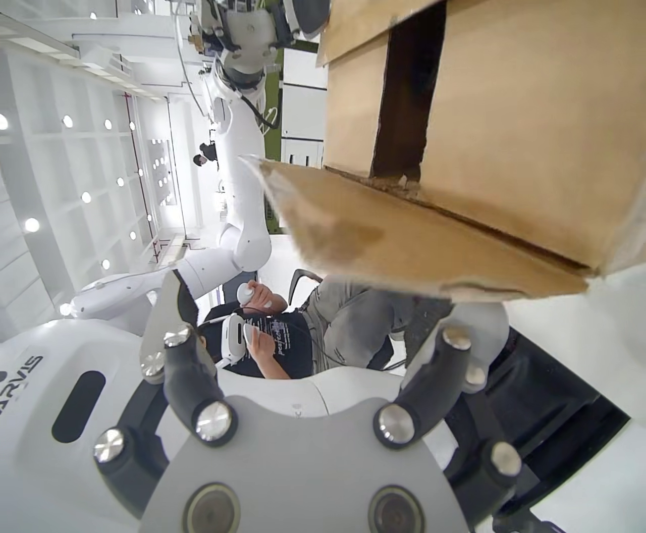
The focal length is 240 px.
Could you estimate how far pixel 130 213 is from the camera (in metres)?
5.488

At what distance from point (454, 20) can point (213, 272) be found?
1.656 ft

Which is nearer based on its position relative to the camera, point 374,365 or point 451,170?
point 451,170

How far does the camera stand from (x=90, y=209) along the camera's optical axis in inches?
174.00

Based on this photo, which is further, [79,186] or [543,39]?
[79,186]

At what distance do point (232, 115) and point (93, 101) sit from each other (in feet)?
21.584

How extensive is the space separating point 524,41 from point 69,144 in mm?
6138

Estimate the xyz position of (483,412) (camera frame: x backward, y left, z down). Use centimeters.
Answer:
(-6.9, -5.3, 4.9)

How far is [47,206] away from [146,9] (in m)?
4.119

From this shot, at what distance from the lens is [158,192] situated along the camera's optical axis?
607.1 cm

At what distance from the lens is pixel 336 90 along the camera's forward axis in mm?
273

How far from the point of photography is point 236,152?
1.379 feet

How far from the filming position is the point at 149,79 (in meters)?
5.070

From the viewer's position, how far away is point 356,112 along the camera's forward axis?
0.242 metres

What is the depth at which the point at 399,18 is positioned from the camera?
154 millimetres

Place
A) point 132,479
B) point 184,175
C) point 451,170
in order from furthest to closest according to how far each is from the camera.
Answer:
point 184,175 → point 451,170 → point 132,479

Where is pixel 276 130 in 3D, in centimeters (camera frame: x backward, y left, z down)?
(-68.8, 10.5, -36.1)

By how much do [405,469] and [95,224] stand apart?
621.7 cm

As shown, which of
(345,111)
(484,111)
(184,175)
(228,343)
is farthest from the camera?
(184,175)

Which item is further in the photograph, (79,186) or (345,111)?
(79,186)

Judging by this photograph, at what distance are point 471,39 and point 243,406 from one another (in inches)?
7.50

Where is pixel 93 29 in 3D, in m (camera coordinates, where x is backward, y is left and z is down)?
(-3.561, 3.703, -3.844)

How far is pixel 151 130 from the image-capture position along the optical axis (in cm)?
557.7
